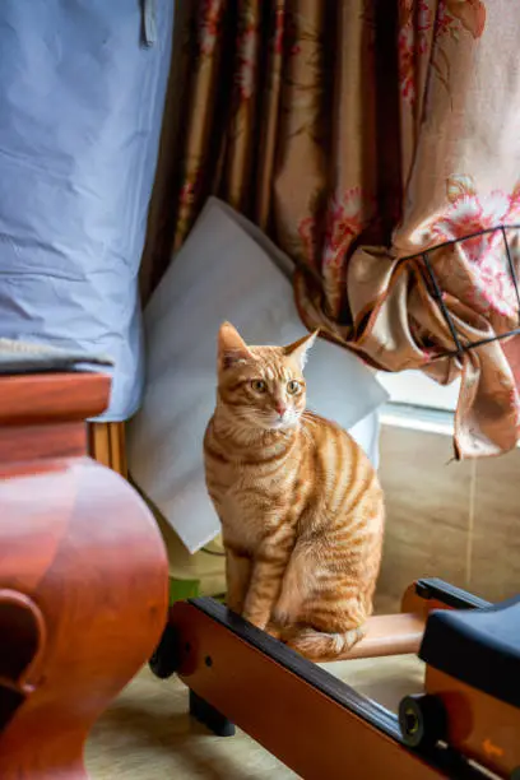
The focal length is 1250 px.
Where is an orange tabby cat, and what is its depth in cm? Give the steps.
Location: (291, 504)
Edge pixels: (227, 323), (332, 659)
Size in the image = sqrt((332 - 227)^2 + (659 - 323)^2) = 352 px
True size: about 42.8 cm
Depth = focal length * true size / size in the image = 1250 * 42.8 / 352 = 152.0 cm
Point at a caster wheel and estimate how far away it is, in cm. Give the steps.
Location: (422, 720)
Edge pixels: (418, 696), (426, 746)
Size in the image = sqrt((426 - 418)^2 + (746 - 696)^2) = 51 px
True size: about 4.8 cm
Depth = focal length * true size / size in the image = 1250 * 4.8 / 51 = 117.6 cm
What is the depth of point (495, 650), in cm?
114.3
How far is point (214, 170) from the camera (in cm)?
187.6
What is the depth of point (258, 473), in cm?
149.1
